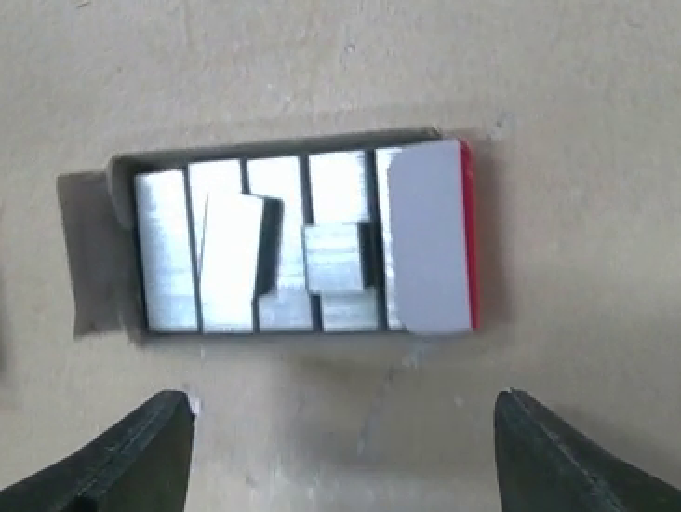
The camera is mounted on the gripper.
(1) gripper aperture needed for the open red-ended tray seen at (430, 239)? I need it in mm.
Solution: ~38 millimetres
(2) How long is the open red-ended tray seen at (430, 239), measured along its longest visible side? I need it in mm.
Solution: ~80 millimetres
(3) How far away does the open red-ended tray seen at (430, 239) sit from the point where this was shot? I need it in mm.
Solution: ~147 millimetres
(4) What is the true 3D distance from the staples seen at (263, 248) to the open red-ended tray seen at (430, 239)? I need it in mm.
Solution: ~35 millimetres
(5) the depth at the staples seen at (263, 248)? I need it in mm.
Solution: ~161 millimetres
